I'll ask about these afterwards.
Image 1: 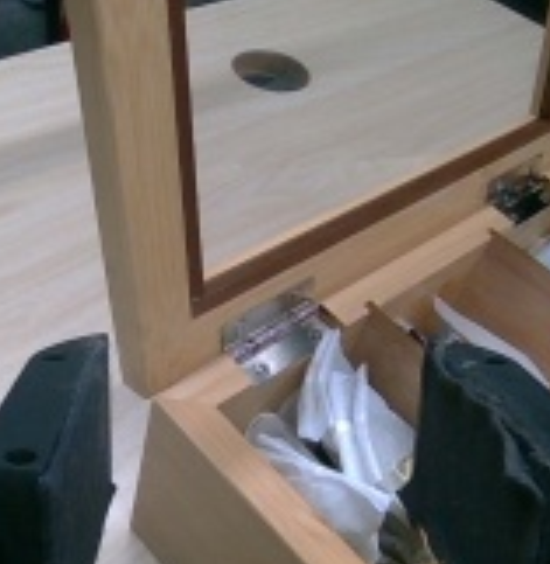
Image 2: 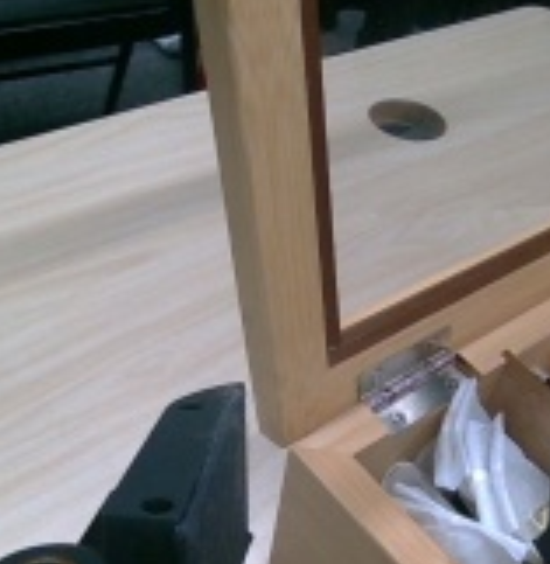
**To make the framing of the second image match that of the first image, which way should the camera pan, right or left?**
Right.

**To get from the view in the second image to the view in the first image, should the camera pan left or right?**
Right.

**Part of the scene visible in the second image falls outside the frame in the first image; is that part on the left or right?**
Left.

